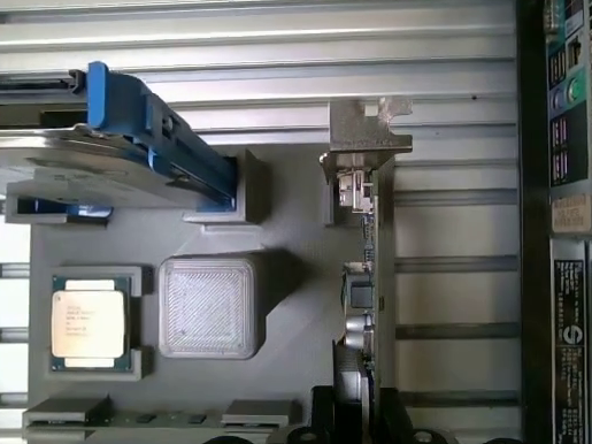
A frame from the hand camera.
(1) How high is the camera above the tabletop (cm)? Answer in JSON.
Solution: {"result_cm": 27.1}
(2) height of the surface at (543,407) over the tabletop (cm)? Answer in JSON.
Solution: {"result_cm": 1.8}
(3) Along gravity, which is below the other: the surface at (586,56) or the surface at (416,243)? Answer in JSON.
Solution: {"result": "surface at (416,243)"}
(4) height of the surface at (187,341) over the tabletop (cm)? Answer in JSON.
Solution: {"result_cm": 14.7}
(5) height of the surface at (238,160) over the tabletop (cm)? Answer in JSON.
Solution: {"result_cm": 4.5}
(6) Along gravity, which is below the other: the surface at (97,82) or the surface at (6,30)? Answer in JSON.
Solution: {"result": "surface at (6,30)"}
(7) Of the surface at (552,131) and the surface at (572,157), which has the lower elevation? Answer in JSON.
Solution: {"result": "surface at (552,131)"}
